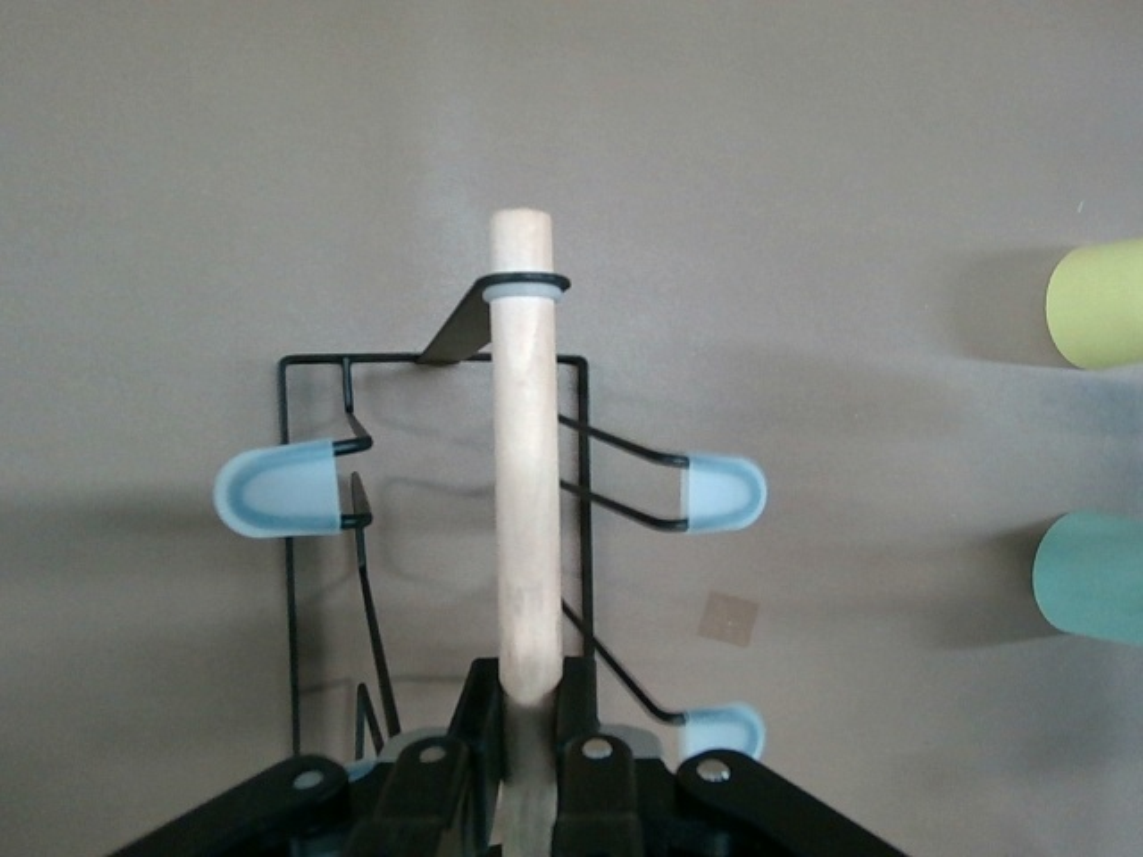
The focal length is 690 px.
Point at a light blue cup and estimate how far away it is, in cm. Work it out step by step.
Location: (1090, 557)
Endpoints: (1087, 511), (1087, 634)
Size in the image = 634 - 511 = 123 px
Actual size ≈ 7.2 cm
Depth = focal length × actual size / size in the image = 690 × 7.2 / 123 = 40.4 cm
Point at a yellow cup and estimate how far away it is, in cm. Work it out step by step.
Location: (1097, 281)
Endpoints: (1094, 247), (1094, 368)
Size in the image = 368 - 247 = 121 px
Actual size ≈ 7.2 cm
Depth = focal length × actual size / size in the image = 690 × 7.2 / 121 = 41.1 cm
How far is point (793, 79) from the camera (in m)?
0.37
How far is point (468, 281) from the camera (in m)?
0.32
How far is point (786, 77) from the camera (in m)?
0.36
